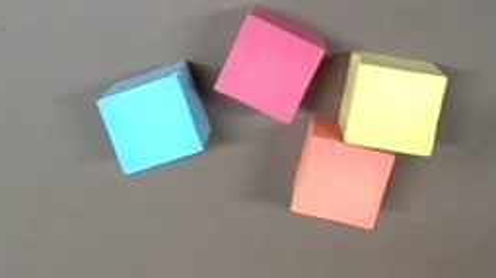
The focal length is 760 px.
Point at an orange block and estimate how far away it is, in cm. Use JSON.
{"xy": [341, 179], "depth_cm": 54.7}
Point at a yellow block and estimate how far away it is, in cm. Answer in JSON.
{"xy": [393, 94], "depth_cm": 53.2}
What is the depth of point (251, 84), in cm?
53.3
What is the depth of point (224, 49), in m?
0.588
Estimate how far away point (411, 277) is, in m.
0.629
